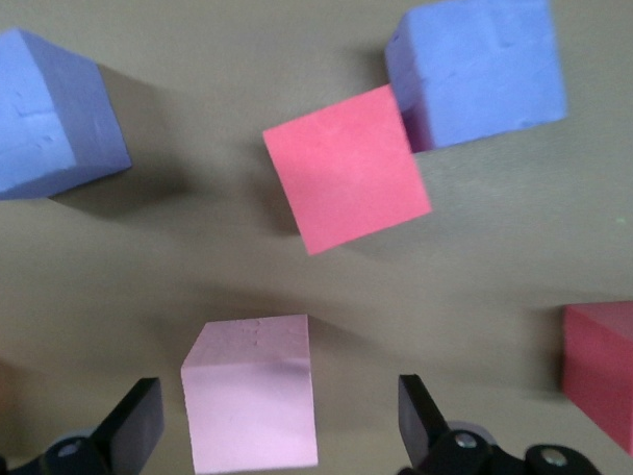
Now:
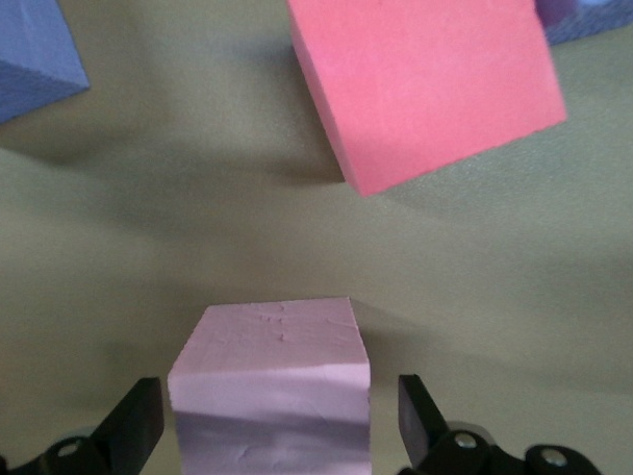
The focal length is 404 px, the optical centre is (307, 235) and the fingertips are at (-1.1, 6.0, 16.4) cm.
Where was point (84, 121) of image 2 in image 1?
[126, 189]
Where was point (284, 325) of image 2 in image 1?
[258, 335]
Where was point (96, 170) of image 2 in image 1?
[133, 222]
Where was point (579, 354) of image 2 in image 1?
[481, 359]
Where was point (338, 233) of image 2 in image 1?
[304, 269]
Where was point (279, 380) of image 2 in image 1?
[252, 370]
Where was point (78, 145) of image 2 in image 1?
[121, 205]
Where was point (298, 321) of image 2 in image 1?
[268, 331]
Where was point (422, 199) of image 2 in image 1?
[362, 247]
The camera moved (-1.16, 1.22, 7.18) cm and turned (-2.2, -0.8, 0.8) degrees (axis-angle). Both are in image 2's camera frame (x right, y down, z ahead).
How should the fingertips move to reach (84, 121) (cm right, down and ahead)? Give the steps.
Same point in image 1: (126, 189)
Lens distortion: small
With the camera's turn undone = (126, 189) rotated by (2.2, 0.8, -0.8) degrees = (131, 176)
Parallax in y = 176 − 121 = 55 px
Pixels from centre = 176 − 235 = -59 px
Depth = (focal length × move down − pixels from centre × move ahead) / parallax = (404 × 1.22 − (-59) × 7.18) / 55 = (492.88 − (-423.62)) / 55 = 916.5 / 55 = 16.7 cm
Right of the camera = (x − centre x) × depth / focal length = (84 − 307) × 16.7 / 404 = -9.2 cm
Down from the camera = (y − centre y) × depth / focal length = (121 − 235) × 16.7 / 404 = -4.7 cm
Offset = (right, down, depth) − fingertips = (-9.2, -4.7, 16.7) − (-1.1, 6.0, 16.4) = (-8.1, -10.7, 0.3) cm
Between the fingers? no
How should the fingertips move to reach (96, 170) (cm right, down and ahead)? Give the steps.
Same point in image 1: (133, 222)
Lens distortion: small
With the camera's turn undone = (133, 222) rotated by (2.2, 0.8, -0.8) degrees = (139, 209)
Parallax in x = 139 − 96 = 43 px
Pixels from centre = 139 − 307 = -168 px
Depth = (focal length × move right − pixels from centre × move ahead) / parallax = (404 × (-1.16) − (-168) × 7.18) / 43 = (-468.64 − (-1206.24)) / 43 = 737.6 / 43 = 17.2 cm
Right of the camera = (x − centre x) × depth / focal length = (96 − 307) × 17.2 / 404 = -9.0 cm
Down from the camera = (y − centre y) × depth / focal length = (170 − 235) × 17.2 / 404 = -2.8 cm
Offset = (right, down, depth) − fingertips = (-9.0, -2.8, 17.2) − (-1.1, 6.0, 16.4) = (-7.9, -8.8, 0.8) cm
Between the fingers? no
